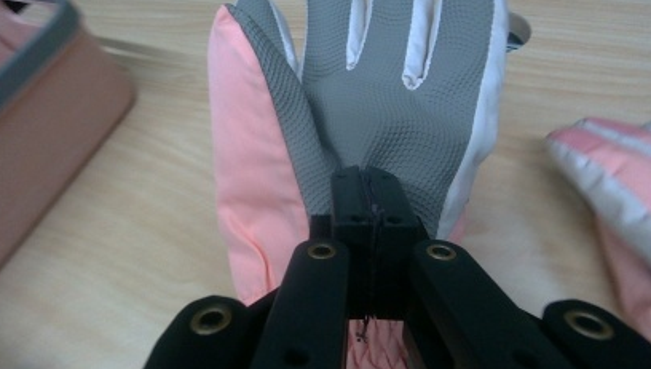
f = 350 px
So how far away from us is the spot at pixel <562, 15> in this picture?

The distance from the camera to the spot at pixel <562, 15> comes out to 265 mm.

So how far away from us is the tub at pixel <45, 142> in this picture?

The distance from the camera to the tub at pixel <45, 142> comes out to 248 mm.

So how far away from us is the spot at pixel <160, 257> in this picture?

The distance from the camera to the spot at pixel <160, 257> comes out to 230 mm.

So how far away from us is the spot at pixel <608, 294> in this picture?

The distance from the camera to the spot at pixel <608, 294> comes out to 172 mm.

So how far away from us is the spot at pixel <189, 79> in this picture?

The distance from the camera to the spot at pixel <189, 79> comes out to 311 mm.

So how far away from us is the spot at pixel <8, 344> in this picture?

The distance from the camera to the spot at pixel <8, 344> comes out to 221 mm.

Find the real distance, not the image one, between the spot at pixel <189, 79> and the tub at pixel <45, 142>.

The actual distance between the spot at pixel <189, 79> and the tub at pixel <45, 142> is close to 120 mm.

